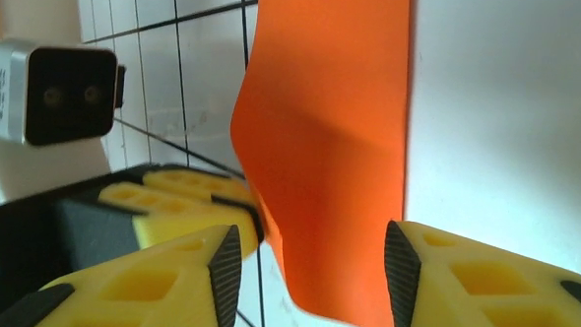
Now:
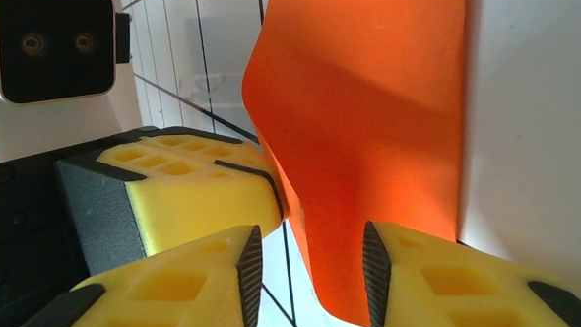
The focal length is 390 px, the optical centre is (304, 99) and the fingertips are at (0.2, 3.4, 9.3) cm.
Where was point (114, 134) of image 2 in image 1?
[111, 172]
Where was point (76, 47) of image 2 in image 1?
[84, 98]
